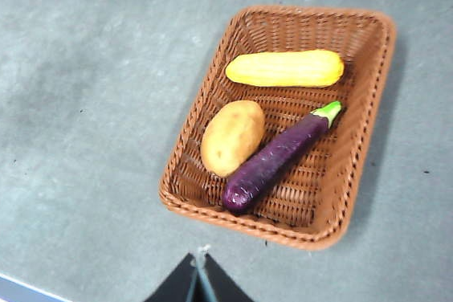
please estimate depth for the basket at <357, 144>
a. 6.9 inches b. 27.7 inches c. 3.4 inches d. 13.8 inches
d.
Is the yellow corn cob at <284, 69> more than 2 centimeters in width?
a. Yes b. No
a.
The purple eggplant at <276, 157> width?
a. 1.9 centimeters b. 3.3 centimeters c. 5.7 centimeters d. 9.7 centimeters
b.
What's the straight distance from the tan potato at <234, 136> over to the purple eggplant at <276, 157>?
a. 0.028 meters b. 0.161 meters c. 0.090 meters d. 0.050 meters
d.
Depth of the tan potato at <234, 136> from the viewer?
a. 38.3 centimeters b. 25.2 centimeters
a.
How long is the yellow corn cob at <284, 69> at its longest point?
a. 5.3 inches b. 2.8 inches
a.
